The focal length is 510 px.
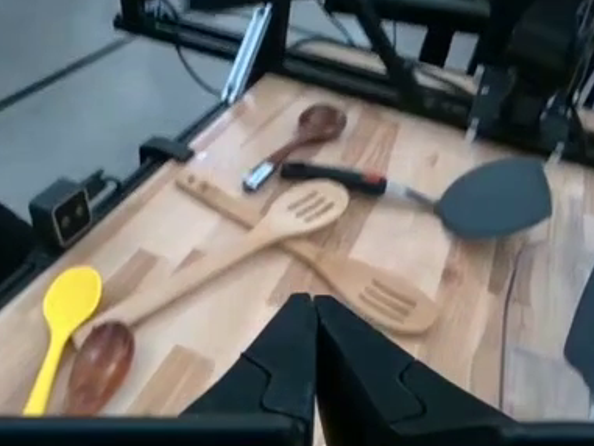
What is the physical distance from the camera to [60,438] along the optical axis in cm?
3.4

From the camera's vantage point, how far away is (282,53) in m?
0.761

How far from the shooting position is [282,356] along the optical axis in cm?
7.5

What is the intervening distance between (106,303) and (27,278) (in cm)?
7.6

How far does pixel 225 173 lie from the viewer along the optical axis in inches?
22.42

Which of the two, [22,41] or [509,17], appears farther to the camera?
[22,41]

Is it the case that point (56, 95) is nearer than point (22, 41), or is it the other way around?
point (56, 95)

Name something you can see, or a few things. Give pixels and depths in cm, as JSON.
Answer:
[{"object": "yellow spoon", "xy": [63, 315], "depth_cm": 38.7}, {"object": "slotted wooden spatula", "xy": [303, 212], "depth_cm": 51.5}, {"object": "black turner", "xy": [496, 197], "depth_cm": 53.7}]

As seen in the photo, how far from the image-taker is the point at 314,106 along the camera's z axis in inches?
26.38

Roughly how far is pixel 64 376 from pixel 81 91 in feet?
7.230

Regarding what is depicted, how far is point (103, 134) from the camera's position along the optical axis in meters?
2.039

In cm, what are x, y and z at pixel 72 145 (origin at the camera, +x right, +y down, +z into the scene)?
(-88.9, -30.6, 195.9)

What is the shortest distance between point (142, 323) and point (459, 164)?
436mm

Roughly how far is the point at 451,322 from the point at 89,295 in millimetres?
309

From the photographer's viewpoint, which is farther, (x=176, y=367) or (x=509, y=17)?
(x=509, y=17)

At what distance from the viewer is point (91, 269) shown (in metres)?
0.426

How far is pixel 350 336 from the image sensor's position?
8.3cm

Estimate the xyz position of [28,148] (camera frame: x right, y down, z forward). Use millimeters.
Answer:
(-1042, -288, 1909)
